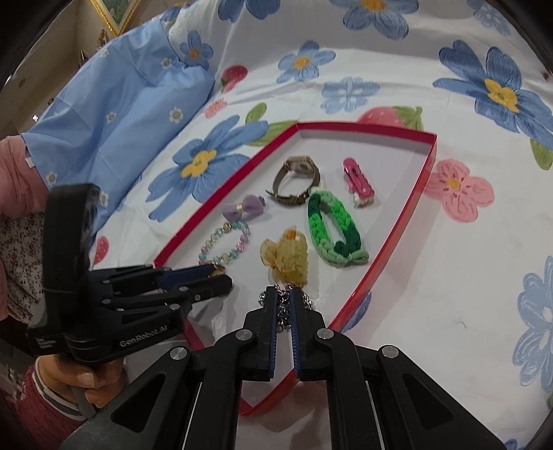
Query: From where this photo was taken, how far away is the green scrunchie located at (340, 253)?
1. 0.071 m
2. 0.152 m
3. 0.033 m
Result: 2
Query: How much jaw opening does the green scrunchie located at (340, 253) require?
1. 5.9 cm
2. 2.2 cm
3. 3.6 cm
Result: 3
